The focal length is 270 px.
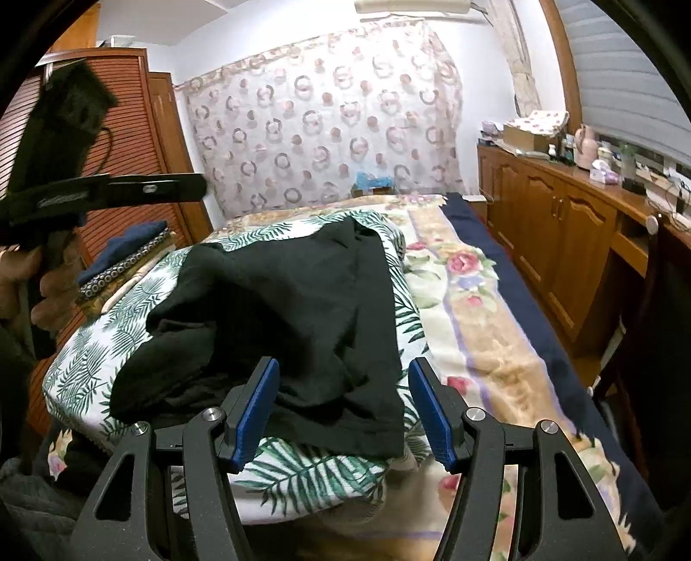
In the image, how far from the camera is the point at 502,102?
1447 millimetres

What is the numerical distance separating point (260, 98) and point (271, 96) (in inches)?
3.89

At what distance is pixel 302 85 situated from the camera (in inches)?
63.77

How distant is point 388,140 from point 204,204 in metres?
1.788

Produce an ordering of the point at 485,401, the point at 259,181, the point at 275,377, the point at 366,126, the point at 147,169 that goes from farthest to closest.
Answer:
the point at 259,181 → the point at 366,126 → the point at 147,169 → the point at 485,401 → the point at 275,377

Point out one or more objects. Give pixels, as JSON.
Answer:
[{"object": "black garment", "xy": [294, 311]}, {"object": "palm-leaf pillow", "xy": [112, 345]}, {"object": "wooden wardrobe", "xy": [130, 130]}]

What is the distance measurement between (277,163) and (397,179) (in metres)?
1.008

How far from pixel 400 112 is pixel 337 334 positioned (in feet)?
6.830

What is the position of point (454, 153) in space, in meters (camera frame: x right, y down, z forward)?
(0.859, -1.108, 1.778)

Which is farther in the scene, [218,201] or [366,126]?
[218,201]

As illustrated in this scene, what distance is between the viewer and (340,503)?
142 millimetres

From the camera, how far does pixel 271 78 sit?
1583 mm

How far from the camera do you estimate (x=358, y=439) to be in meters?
0.152

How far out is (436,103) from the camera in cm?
156.8

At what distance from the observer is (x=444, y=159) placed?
181.8 cm

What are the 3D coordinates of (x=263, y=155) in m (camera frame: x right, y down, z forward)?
(-0.687, -1.185, 1.997)

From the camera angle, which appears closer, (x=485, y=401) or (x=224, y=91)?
(x=485, y=401)

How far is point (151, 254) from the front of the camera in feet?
1.755
